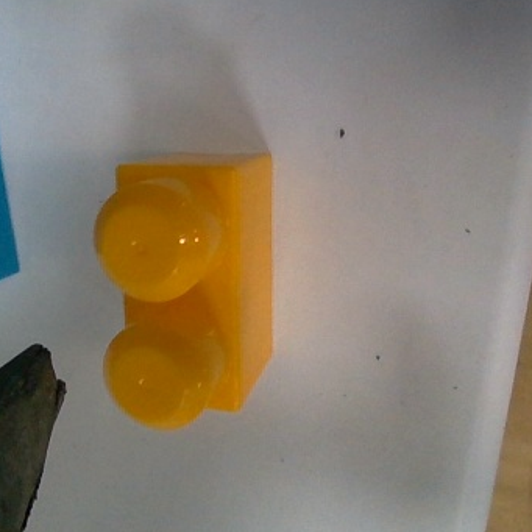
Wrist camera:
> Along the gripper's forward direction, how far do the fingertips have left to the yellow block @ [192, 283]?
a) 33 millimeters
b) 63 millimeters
a) 33 millimeters
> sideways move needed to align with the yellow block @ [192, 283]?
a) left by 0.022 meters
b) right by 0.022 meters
a) left by 0.022 meters
